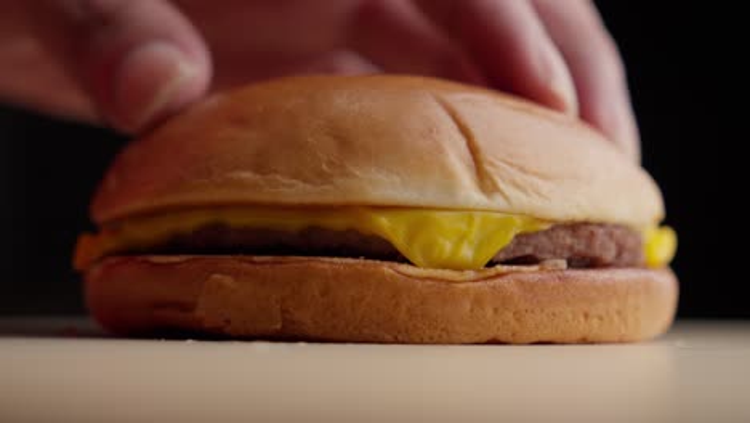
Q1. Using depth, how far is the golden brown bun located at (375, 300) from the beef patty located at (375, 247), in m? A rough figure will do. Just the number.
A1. 0.01

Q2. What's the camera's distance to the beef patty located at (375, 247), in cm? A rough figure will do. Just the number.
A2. 30

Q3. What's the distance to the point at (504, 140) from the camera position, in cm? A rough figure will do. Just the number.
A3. 31

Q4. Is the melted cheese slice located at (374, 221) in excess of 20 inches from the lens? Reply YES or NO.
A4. NO

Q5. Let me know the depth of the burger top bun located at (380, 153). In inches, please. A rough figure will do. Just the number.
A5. 12

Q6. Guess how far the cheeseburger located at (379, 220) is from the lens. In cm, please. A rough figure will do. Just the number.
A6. 29

